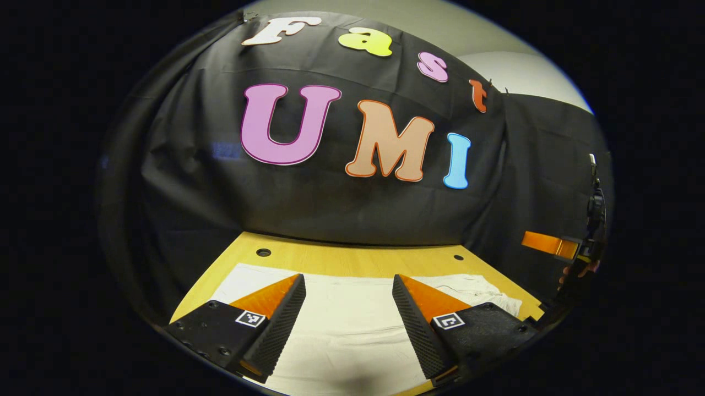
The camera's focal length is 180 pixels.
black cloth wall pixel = [330, 209]
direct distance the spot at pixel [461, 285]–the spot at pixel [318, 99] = 808 mm.
